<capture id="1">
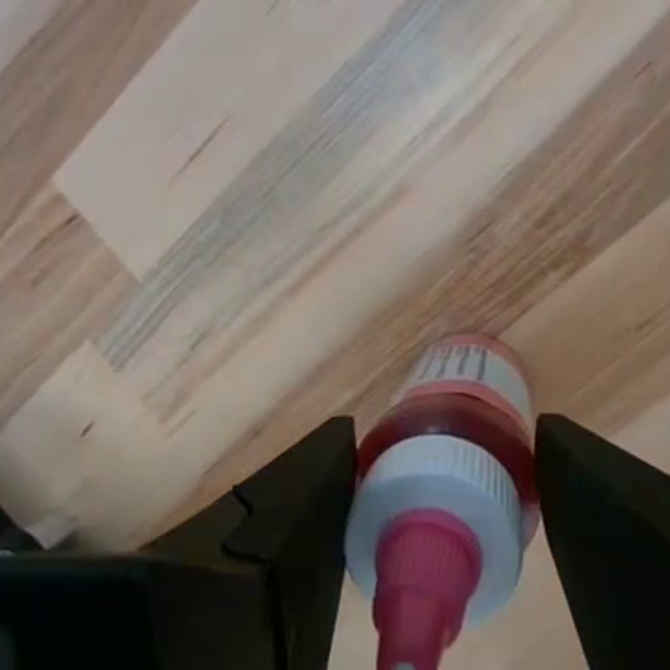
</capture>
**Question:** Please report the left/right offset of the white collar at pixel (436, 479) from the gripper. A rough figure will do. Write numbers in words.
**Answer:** left: four millimetres

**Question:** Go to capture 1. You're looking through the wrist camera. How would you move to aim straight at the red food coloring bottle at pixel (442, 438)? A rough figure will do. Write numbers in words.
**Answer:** left: two millimetres, up: seven millimetres

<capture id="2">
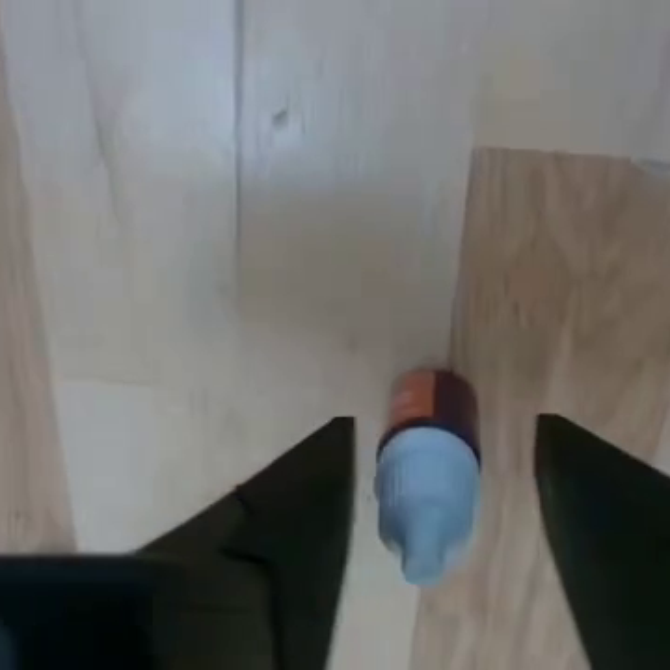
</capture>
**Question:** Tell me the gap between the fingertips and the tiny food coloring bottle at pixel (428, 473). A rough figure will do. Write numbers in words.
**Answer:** eighteen millimetres

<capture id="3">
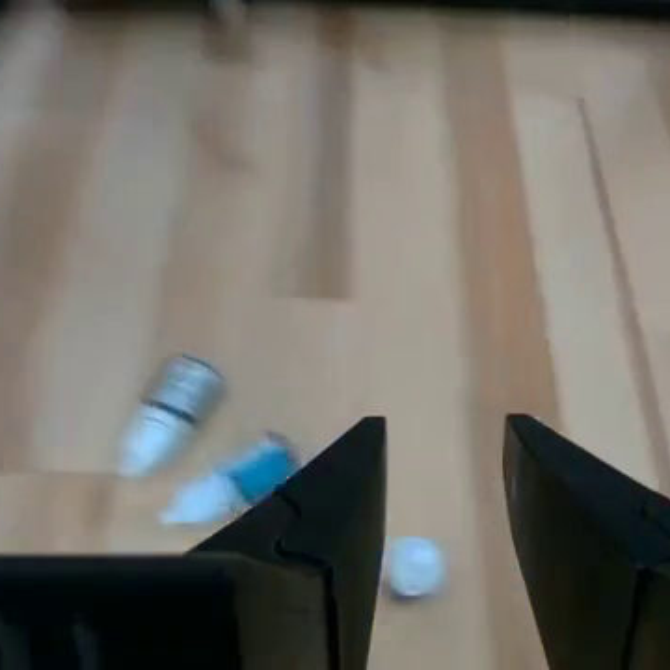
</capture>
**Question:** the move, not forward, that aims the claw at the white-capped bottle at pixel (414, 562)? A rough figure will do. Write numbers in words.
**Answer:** left: five millimetres, down: seventy millimetres

